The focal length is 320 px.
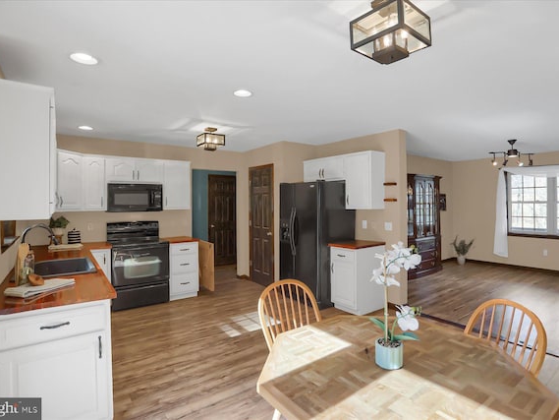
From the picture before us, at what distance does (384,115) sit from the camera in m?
3.66

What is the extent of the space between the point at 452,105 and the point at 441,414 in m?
3.16

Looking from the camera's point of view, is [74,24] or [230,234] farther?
[230,234]

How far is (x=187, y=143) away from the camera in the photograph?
5234 millimetres

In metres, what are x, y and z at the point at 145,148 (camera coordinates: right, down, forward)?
(-2.18, -1.02, 5.25)

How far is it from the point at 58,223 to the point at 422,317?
4.89 meters

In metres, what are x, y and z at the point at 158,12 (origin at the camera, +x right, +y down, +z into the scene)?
(-0.65, -1.06, 1.72)

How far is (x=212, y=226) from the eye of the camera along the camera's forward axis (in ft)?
23.9

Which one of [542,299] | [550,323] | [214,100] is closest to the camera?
[214,100]

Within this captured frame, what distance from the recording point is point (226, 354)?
309 cm

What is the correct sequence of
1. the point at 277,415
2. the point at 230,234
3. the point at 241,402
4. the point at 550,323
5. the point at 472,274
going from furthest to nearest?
the point at 230,234 > the point at 472,274 > the point at 550,323 > the point at 241,402 > the point at 277,415

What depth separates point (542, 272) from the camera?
6.41 metres

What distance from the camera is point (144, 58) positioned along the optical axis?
227 cm

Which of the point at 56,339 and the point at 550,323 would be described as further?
the point at 550,323

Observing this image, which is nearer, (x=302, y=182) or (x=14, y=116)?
(x=14, y=116)

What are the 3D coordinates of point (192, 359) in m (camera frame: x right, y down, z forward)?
(-0.82, 1.40, 3.00)

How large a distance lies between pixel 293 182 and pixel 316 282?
171 cm

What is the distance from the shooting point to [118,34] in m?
1.96

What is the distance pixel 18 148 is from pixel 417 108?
345cm

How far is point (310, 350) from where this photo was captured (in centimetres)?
156

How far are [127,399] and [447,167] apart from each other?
7.98 m

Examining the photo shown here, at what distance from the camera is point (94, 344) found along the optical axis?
6.50 feet

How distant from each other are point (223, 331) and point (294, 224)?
180 cm
